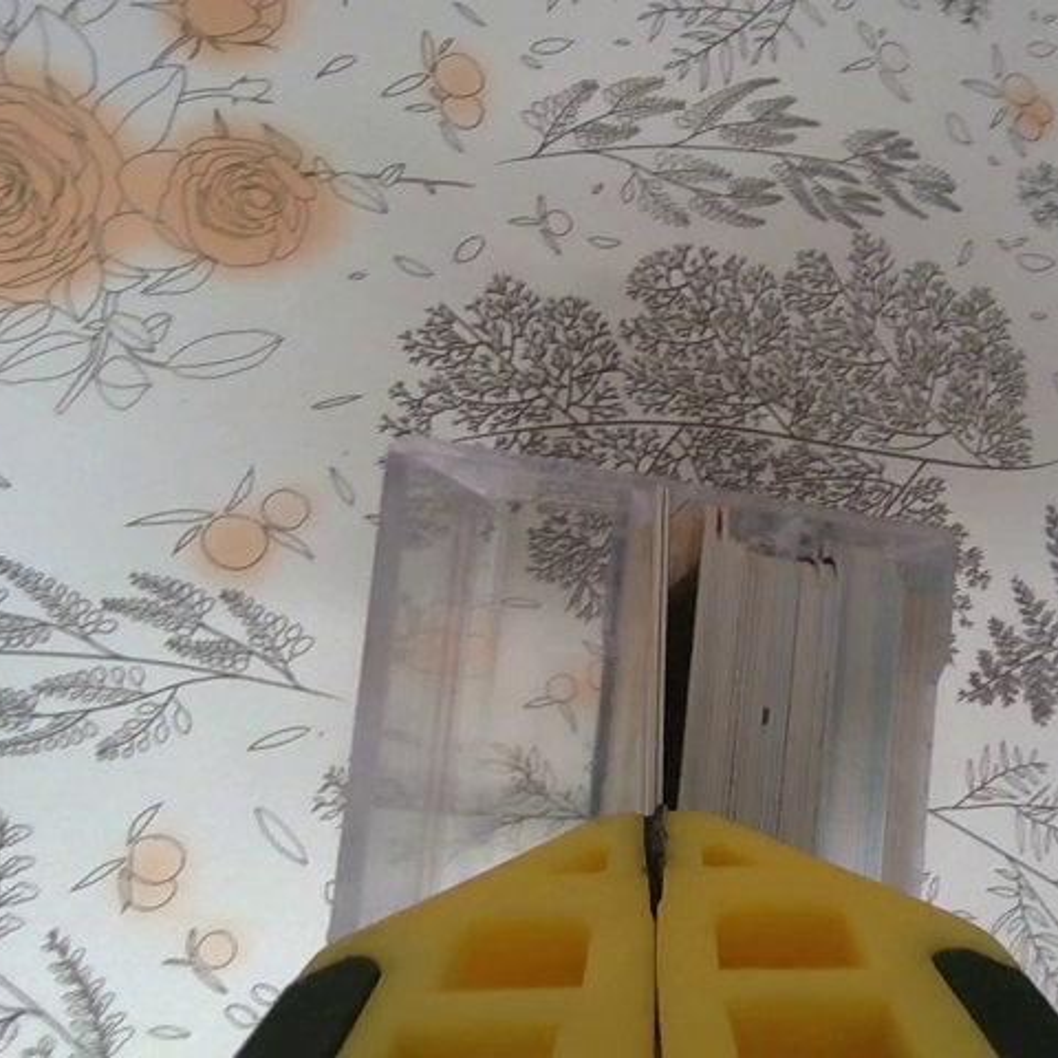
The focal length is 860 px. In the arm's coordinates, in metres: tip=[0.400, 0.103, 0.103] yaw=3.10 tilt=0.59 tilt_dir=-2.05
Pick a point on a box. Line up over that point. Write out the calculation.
Box: at (494, 662)
Where the gripper would land: (531, 741)
Gap right in the image ≈ -0.008 m
Gap up in the image ≈ 0.016 m
Image right, in the arm's axes = (cos(yaw), sin(yaw)) = (cos(3.10), sin(3.10)) = (-0.999, 0.042)
Image up, in the arm's axes = (-sin(yaw), cos(yaw)) = (-0.042, -0.999)
Move = gap right × image right + gap up × image up = -0.008 × (-0.999, 0.042) + 0.016 × (-0.042, -0.999) = (0.007, -0.016) m
Goal = tip + move = (0.400, 0.103) + (0.007, -0.016) = (0.407, 0.087) m
Distance to move = √(0.007² + (-0.016)²) = 0.017 m
Lined up to begin with (within 0.02 m)? 0.017 < 0.02, so yes
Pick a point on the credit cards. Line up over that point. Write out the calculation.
Credit cards: at (801, 684)
Where the gripper would land: (531, 741)
Gap right in the image ≈ 0.032 m
Gap up in the image ≈ 0.014 m
Image right, in the arm's axes = (cos(yaw), sin(yaw)) = (cos(3.10), sin(3.10)) = (-0.999, 0.042)
Image up, in the arm's axes = (-sin(yaw), cos(yaw)) = (-0.042, -0.999)
Move = gap right × image right + gap up × image up = 0.032 × (-0.999, 0.042) + 0.014 × (-0.042, -0.999) = (-0.033, -0.013) m
Goal = tip + move = (0.400, 0.103) + (-0.033, -0.013) = (0.367, 0.090) m
Distance to move = √((-0.033)² + (-0.013)²) = 0.035 m
Lined up to begin with (within 0.02 m)? 0.035 ≥ 0.02, so no
